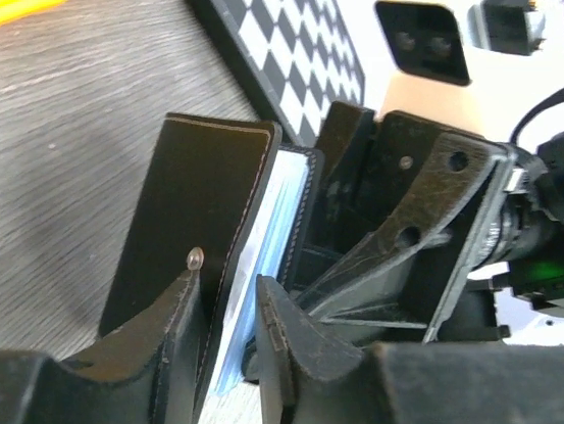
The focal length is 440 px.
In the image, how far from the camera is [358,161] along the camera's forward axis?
0.21 metres

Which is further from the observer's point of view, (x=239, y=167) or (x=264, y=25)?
(x=264, y=25)

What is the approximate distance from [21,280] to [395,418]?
172 millimetres

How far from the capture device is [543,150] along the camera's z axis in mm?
234

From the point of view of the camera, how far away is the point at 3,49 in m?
0.17

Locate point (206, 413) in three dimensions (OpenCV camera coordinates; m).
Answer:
(-0.045, 0.118, 0.252)

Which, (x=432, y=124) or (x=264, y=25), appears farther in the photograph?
(x=264, y=25)

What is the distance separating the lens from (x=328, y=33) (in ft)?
1.79

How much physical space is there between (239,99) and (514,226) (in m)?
0.22

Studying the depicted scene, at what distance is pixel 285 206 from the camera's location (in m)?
0.15

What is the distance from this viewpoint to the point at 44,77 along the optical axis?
7.46 inches

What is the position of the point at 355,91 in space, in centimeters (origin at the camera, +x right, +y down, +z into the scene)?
(9.7, -16.3, 61.7)

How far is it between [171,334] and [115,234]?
14.0 centimetres

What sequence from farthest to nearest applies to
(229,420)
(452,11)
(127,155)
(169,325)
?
1. (229,420)
2. (127,155)
3. (452,11)
4. (169,325)

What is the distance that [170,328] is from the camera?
91 mm

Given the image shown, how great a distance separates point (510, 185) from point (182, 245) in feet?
0.42

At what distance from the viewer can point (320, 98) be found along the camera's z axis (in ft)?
1.55

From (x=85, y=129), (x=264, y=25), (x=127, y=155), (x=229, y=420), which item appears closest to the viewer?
(x=85, y=129)

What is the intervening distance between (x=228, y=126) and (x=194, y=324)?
0.216 ft

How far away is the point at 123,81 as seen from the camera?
0.24 metres

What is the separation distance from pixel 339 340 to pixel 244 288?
0.215 ft

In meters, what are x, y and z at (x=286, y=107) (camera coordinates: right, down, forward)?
(0.002, -0.089, 0.385)

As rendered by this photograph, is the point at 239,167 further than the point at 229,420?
No
